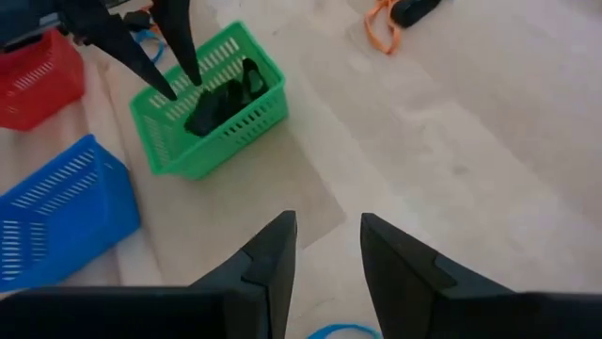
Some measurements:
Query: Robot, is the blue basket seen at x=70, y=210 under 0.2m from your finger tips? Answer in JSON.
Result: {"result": false}
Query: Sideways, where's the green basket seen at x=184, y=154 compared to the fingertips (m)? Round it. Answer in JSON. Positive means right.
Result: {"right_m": -0.12}
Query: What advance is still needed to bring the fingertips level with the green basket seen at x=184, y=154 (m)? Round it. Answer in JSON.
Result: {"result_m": 0.17}
